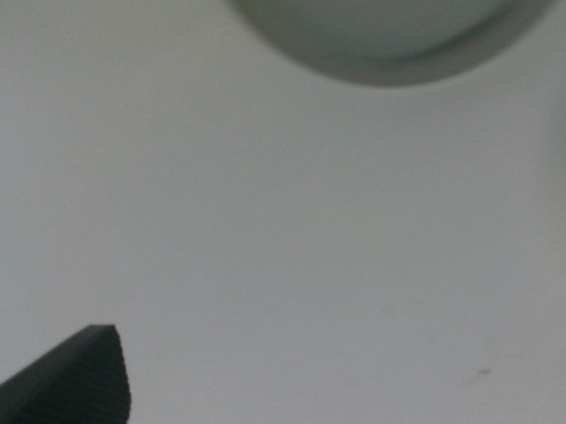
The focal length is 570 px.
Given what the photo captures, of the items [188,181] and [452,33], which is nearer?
[452,33]

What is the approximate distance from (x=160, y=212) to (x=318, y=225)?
84mm

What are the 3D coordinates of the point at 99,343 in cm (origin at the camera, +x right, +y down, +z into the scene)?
(-3.4, 2.5, 11.1)

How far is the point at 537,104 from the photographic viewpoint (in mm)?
276

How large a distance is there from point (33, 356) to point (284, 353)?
0.140m

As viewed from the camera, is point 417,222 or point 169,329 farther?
point 169,329

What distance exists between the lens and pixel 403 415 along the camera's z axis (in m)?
0.294

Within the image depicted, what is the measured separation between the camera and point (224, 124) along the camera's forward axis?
0.981 ft

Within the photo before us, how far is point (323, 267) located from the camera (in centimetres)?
29.7

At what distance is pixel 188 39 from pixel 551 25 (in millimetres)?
181

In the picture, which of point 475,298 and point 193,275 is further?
point 193,275

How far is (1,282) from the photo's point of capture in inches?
12.90

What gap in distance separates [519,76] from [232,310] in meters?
0.189

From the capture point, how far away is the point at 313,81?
291mm

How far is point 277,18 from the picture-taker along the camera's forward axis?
289mm

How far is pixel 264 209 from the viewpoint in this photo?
300 millimetres

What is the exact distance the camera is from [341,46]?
0.948 feet

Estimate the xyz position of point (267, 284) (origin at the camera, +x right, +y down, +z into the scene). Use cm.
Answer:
(-0.8, 3.8, 30.2)

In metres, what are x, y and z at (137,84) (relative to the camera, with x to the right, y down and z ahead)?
(-0.075, -0.067, 0.306)

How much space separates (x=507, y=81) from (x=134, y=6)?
19.3 cm

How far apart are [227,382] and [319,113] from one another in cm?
15.1
